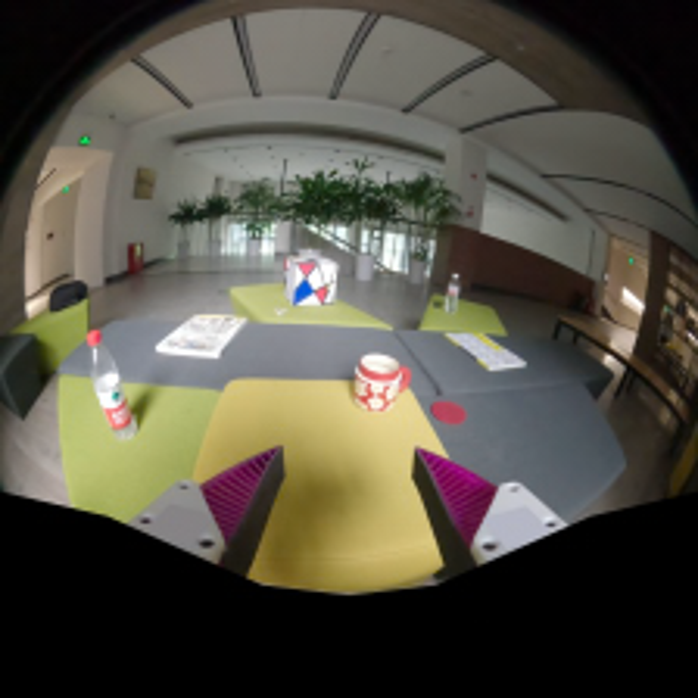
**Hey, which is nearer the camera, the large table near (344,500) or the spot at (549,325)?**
The large table near (344,500).

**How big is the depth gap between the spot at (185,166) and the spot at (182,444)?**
452 centimeters.

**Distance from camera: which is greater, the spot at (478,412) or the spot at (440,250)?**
The spot at (440,250).

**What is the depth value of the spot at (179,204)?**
493 centimeters.

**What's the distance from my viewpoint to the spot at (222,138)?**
425 centimeters.

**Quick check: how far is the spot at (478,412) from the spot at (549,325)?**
479 centimeters.

